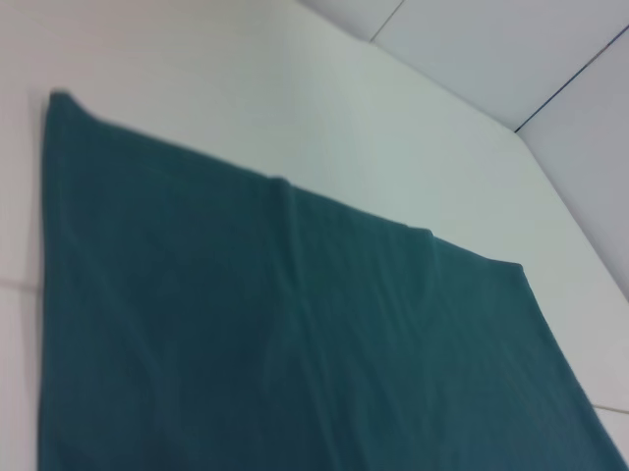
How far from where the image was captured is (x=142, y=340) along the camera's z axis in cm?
32.0

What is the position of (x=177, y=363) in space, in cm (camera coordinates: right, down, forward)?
(-7.1, 6.7, 32.6)

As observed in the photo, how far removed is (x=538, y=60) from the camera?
40.26 inches

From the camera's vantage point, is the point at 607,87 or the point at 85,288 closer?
the point at 85,288

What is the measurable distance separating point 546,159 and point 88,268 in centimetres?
95.2

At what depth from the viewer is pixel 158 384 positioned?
310mm

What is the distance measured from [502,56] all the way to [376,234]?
594mm

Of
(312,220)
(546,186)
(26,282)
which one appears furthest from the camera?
(546,186)

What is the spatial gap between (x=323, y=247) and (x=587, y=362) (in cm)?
36.5

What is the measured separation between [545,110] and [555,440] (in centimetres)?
75.7

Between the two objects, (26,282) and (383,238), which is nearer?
(26,282)

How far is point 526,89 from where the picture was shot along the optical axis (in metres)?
1.068

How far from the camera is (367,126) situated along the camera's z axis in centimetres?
70.5

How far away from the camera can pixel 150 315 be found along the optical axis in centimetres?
33.4

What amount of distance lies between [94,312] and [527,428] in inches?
14.33

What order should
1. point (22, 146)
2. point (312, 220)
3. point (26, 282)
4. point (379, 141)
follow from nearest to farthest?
point (26, 282), point (22, 146), point (312, 220), point (379, 141)

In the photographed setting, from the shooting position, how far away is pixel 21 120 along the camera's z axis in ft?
1.226

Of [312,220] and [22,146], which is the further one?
[312,220]

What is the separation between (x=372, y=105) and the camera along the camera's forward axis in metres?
0.758

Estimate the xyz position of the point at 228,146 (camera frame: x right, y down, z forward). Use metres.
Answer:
(-0.066, -0.078, 0.496)

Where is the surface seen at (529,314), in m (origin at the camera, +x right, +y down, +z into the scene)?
(0.233, 0.079, 0.637)

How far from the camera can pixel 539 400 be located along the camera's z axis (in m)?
0.538

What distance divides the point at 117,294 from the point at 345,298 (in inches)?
7.34
